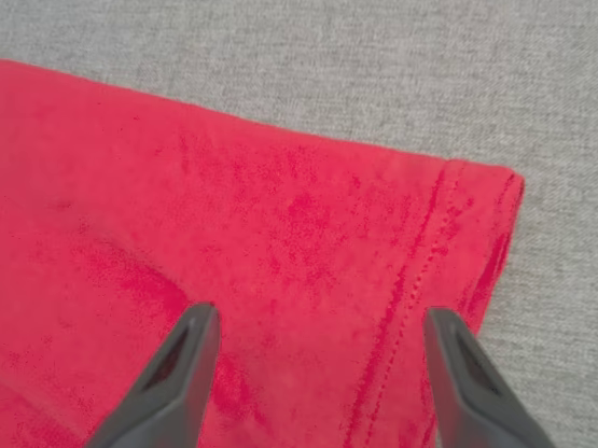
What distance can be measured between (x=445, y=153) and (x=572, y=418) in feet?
0.26

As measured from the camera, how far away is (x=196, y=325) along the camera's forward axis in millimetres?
99

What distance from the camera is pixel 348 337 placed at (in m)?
0.14

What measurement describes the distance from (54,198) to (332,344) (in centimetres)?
10.5

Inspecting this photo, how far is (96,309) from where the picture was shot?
16.3cm

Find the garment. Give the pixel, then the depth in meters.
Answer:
[43,178], 0.178 meters

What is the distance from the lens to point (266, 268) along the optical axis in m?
0.15

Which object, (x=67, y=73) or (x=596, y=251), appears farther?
(x=67, y=73)

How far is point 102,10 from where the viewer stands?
211 millimetres

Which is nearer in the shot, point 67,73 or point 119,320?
point 119,320

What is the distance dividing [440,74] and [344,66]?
1.20 inches

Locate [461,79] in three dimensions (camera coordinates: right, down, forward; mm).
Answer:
(49, -44, 166)

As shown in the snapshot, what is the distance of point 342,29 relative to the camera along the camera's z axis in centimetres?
18.2

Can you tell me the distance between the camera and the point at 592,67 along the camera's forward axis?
158mm

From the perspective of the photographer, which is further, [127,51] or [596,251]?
[127,51]

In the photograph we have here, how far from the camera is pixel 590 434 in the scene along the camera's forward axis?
0.13 meters

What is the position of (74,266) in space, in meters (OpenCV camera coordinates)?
(-0.072, 0.014, 0.170)

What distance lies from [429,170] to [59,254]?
11.9 cm
